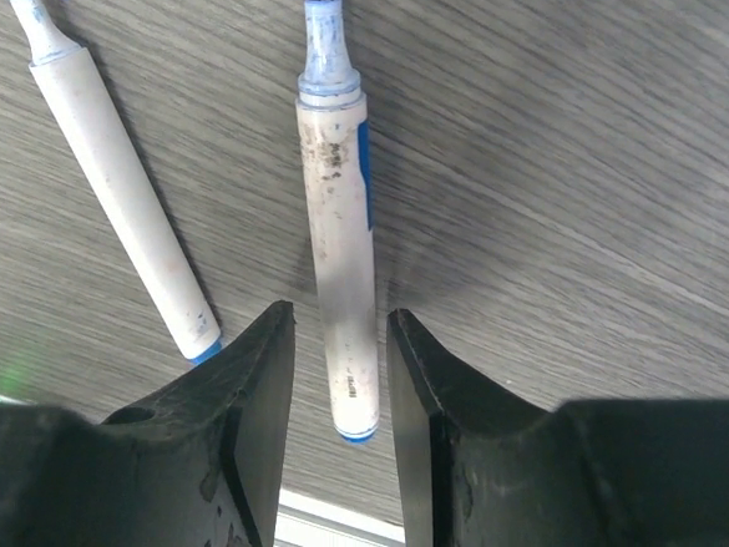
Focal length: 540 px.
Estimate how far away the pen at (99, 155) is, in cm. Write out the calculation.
Real span ≈ 1.3 cm
Edge pixels: (79, 166), (130, 140)
Span in pixels = √((130 − 79)² + (166 − 140)²) = 57 px
Distance from the camera = focal length × real span ÷ span in pixels = 540 × 1.3 ÷ 57 = 12.3 cm
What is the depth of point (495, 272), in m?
0.14
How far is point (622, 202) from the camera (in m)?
0.13
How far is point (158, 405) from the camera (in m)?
0.08
